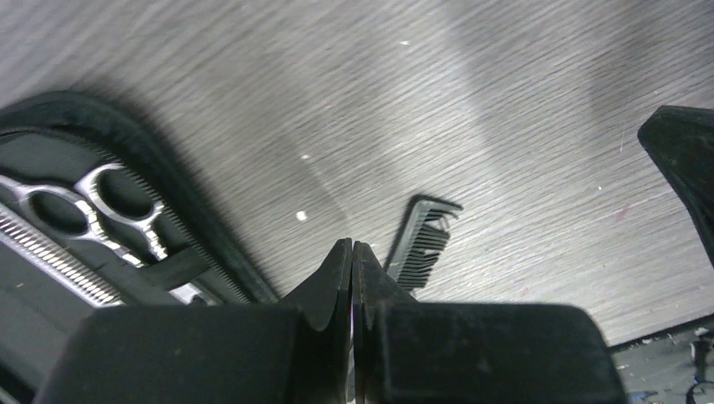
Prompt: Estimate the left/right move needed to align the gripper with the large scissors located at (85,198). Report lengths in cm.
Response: left: 10.0

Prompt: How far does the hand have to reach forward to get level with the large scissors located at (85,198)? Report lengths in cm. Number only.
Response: 0.7

